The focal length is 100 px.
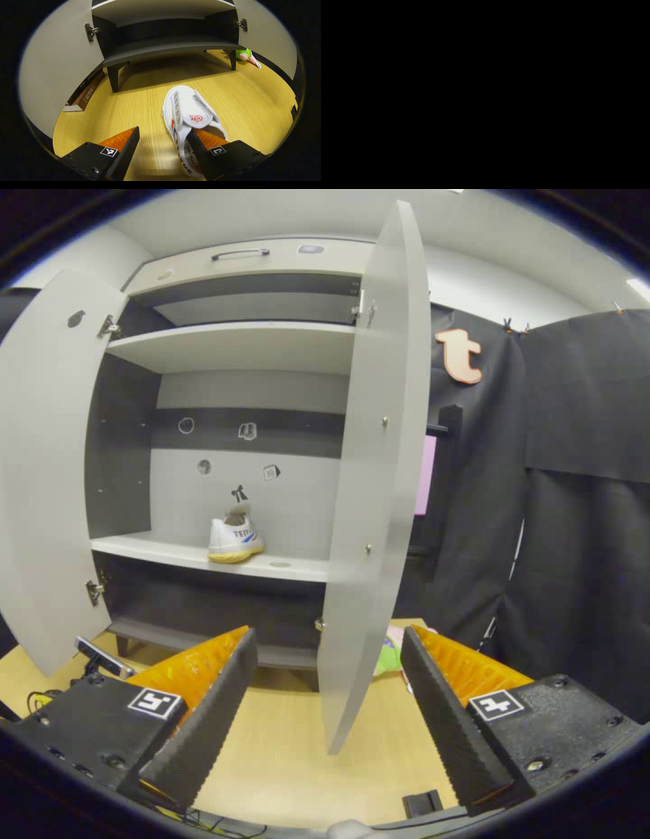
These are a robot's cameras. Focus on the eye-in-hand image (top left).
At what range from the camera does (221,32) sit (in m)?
0.275

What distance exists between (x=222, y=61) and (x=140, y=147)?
46.4 centimetres

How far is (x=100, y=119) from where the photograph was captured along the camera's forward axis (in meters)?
0.218

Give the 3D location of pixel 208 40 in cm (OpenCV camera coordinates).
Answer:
(16.4, -19.8, 26.2)

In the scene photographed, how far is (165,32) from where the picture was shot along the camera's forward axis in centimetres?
39.4

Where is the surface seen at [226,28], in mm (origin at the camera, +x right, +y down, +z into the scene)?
(260, -279, 236)

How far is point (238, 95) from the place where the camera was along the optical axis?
19.7 centimetres

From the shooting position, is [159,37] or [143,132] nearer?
[143,132]

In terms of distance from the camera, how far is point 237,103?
181 millimetres

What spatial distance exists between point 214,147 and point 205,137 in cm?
3.6

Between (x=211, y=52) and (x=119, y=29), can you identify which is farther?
(x=211, y=52)

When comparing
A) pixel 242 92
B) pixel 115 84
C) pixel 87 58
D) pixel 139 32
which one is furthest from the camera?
pixel 139 32

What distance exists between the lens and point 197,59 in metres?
0.391

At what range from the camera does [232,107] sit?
0.177 m

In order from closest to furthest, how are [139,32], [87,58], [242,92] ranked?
[87,58]
[242,92]
[139,32]

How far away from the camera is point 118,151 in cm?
7.7

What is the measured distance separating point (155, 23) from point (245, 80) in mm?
475

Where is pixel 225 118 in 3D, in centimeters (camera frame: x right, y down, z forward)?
(13.7, 6.9, 16.3)

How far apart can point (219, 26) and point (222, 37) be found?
0.062m

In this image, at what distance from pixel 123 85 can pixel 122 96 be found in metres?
0.061

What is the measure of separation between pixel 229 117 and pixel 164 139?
147 mm

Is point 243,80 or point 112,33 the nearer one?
point 243,80

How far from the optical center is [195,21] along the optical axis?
1.183 feet
